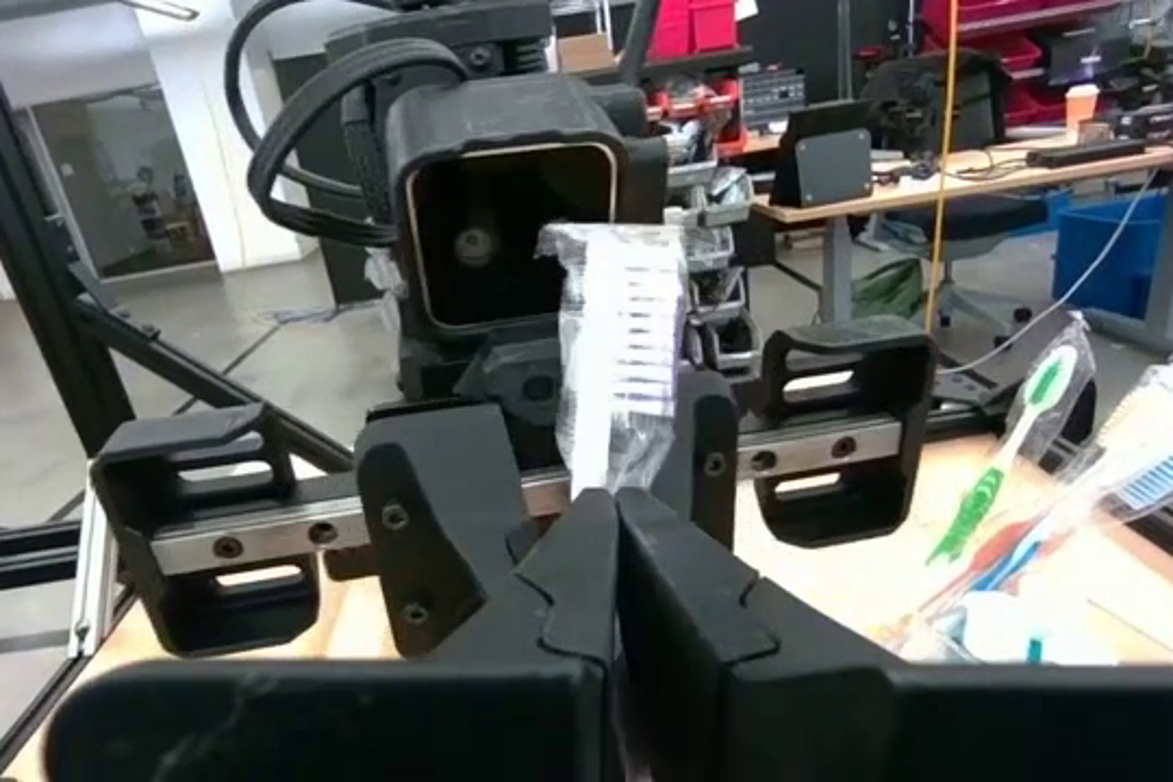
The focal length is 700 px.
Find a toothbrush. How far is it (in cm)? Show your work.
Position in the image: (1048, 383)
Endpoints: (946, 561), (1069, 346)
Apparent span = sqrt((1069 - 946)**2 + (561 - 346)**2) = 248 px
Actual span ~ 11.6 cm
Depth = focal length * actual span / apparent span = 700 * 11.6 / 248 = 32.7 cm
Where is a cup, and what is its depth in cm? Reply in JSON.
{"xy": [1082, 98], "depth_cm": 233.1}
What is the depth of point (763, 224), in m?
2.116
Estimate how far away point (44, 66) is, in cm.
454.2
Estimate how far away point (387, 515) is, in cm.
13.8
